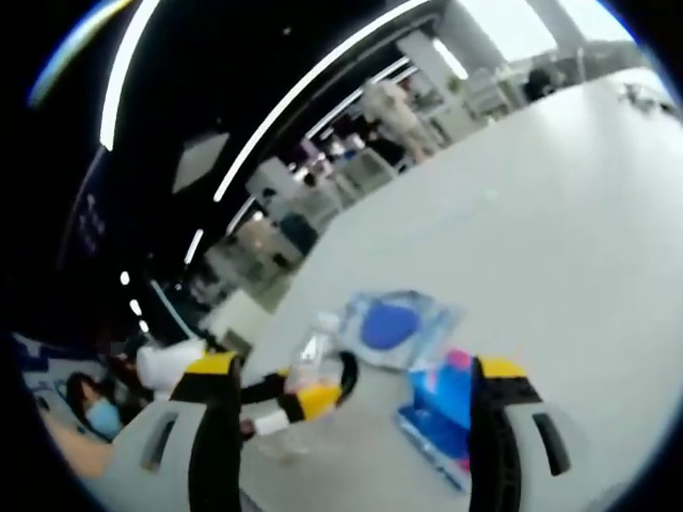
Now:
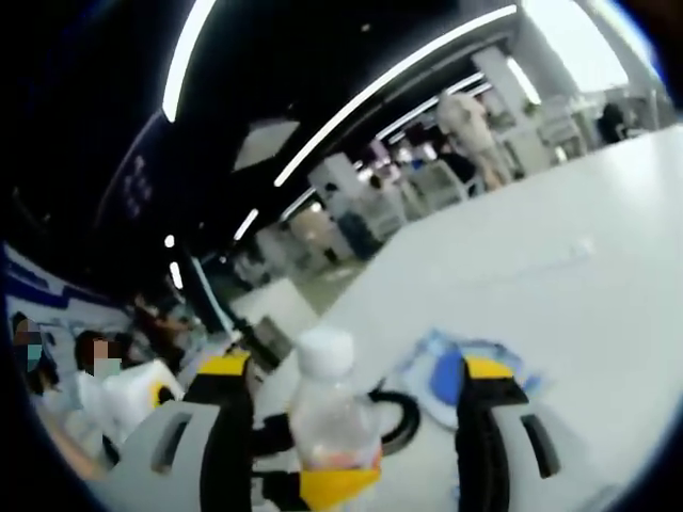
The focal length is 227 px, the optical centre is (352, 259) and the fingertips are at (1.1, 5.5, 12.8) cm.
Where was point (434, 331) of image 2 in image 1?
[360, 293]
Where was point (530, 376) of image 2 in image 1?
[440, 310]
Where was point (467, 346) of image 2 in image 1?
[388, 298]
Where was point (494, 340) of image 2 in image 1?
[409, 288]
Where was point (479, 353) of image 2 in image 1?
[397, 302]
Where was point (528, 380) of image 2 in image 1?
[438, 315]
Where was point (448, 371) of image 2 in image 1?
[374, 322]
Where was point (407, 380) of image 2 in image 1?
[343, 339]
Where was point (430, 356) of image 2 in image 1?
[359, 315]
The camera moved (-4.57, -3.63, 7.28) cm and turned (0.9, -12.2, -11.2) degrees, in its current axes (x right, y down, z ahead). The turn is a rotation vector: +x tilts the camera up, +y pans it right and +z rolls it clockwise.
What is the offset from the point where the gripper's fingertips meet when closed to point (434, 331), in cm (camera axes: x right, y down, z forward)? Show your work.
In image 1: (360, 293)
Lens distortion: too large to triangulate
Depth by eye: about 33.6 cm
Right of the camera: about 13.2 cm
Down from the camera: about 11.5 cm
Offset = (right, down, depth) - fingertips = (13.2, 11.5, 33.6) - (1.1, 5.5, 12.8) = (12.1, 6.0, 20.8) cm
Between the fingers? no
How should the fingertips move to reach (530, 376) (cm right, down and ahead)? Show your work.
In image 1: (440, 310)
Lens distortion: too large to triangulate
Depth by eye: about 17.3 cm
Right of the camera: about 20.4 cm
Down from the camera: about 13.3 cm
Offset = (right, down, depth) - fingertips = (20.4, 13.3, 17.3) - (1.1, 5.5, 12.8) = (19.3, 7.8, 4.5) cm
Between the fingers? no
